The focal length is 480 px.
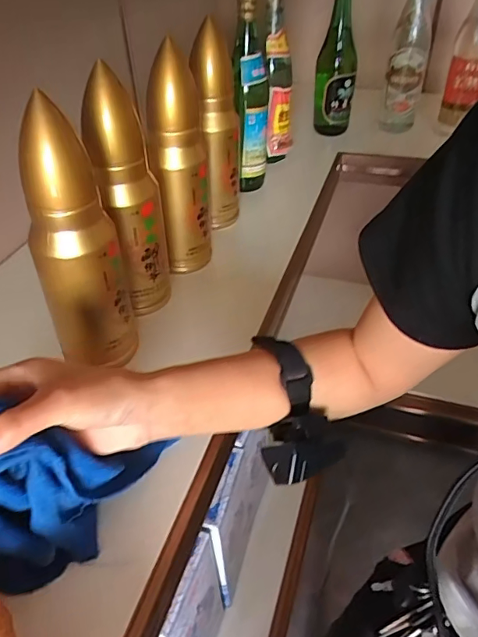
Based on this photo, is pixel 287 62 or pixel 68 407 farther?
pixel 287 62

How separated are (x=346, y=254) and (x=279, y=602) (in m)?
0.871

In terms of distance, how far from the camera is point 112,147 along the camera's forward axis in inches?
18.58

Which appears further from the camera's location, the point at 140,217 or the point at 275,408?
the point at 140,217

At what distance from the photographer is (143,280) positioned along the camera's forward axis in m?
0.505

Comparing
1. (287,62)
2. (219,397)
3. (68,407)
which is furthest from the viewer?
(287,62)

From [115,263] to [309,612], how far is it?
842 millimetres

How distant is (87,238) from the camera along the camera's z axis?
15.27 inches

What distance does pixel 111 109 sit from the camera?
42.9cm

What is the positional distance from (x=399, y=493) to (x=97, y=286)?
3.093 ft

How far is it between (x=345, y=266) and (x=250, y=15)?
84.8 centimetres

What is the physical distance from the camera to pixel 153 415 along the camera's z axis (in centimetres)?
32.2

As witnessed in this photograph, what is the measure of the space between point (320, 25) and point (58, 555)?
1.191 metres

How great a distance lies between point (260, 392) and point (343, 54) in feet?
2.292

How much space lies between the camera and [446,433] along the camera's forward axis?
3.815 ft

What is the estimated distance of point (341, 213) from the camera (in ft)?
3.995

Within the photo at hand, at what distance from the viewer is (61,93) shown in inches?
39.67

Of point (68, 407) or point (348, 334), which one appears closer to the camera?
point (68, 407)

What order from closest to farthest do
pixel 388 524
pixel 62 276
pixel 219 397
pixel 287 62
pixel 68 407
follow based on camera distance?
pixel 68 407 → pixel 219 397 → pixel 62 276 → pixel 287 62 → pixel 388 524

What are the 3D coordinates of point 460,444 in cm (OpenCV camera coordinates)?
(53.2, 30.3, 116.2)

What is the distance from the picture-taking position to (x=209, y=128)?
58.5 centimetres

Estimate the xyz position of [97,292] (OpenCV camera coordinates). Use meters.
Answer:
(-0.121, -0.022, 0.415)

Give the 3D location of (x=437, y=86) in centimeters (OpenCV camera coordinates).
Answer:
(35.2, -41.0, 85.7)
